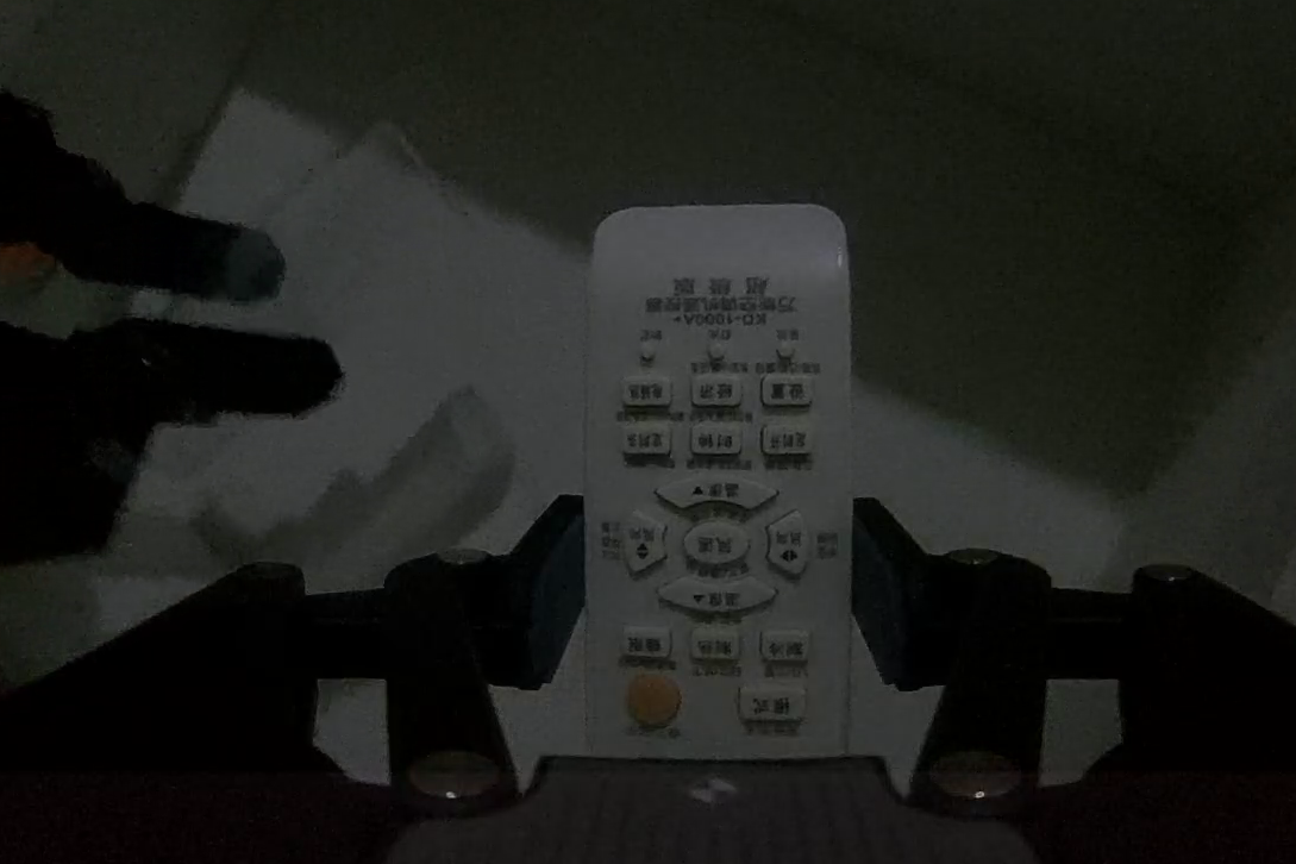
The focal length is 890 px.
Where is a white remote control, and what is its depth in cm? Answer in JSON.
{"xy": [719, 502], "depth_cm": 12.6}
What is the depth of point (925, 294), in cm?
24.3
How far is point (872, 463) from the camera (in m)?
0.235
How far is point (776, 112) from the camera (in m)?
0.256
